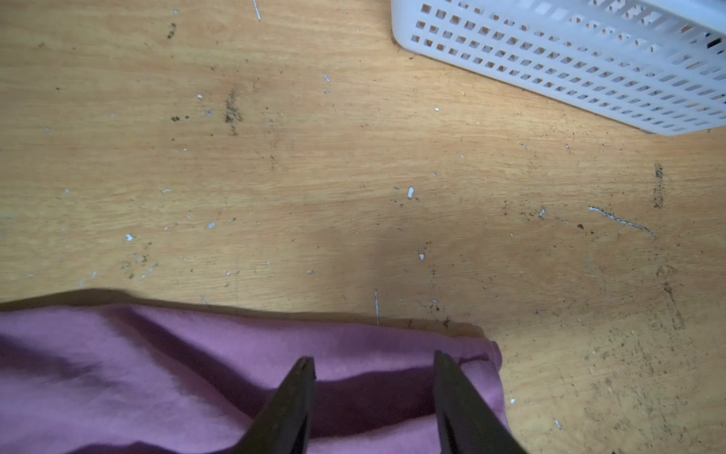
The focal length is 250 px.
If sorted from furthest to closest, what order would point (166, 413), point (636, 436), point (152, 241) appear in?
1. point (636, 436)
2. point (152, 241)
3. point (166, 413)

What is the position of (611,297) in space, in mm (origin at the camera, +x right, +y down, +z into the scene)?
(195, 53, 200)

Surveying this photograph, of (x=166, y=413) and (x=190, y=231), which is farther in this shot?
(x=190, y=231)

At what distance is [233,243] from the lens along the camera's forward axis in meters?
0.165

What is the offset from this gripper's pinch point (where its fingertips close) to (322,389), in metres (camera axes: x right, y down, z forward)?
(-0.026, 0.041, 0.057)

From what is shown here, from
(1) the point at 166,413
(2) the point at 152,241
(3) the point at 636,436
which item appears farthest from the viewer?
(3) the point at 636,436

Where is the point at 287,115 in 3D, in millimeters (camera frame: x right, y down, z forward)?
(-58, -77, 190)

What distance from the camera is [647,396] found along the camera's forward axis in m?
0.186

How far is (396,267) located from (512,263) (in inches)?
3.60

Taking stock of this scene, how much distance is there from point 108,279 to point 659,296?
396 mm

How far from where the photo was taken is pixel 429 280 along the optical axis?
18.0cm

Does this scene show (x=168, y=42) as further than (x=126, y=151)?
Yes

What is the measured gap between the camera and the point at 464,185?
0.200 metres

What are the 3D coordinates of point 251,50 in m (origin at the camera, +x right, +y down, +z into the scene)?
(-0.088, -0.127, 0.197)

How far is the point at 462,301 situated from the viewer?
180 millimetres

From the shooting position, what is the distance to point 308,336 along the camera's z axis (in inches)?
6.09

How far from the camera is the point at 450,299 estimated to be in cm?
17.9

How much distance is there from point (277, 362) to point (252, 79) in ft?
0.611

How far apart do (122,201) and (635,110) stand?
38.8cm

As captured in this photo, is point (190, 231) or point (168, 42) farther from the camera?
point (168, 42)

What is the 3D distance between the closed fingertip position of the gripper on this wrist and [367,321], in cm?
7.3

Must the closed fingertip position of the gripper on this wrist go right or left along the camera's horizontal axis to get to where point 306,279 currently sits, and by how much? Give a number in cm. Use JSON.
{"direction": "left", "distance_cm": 3.9}

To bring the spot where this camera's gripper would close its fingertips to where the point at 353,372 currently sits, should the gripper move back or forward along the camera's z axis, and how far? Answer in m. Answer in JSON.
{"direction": "forward", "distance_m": 0.061}

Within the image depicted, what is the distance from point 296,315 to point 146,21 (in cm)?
23.0

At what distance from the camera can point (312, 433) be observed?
0.483 ft

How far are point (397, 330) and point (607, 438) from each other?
0.165m

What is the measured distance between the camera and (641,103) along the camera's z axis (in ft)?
0.659
